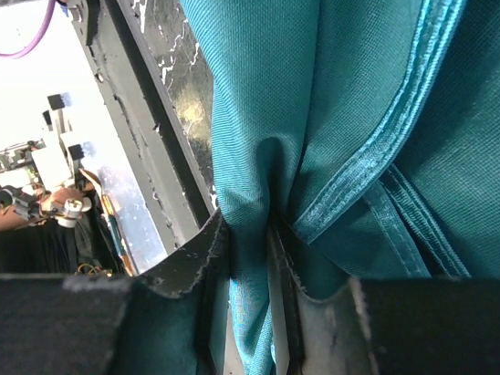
| gripper tip distance to the cloth at pixel (329, 42) | 8.0 centimetres |
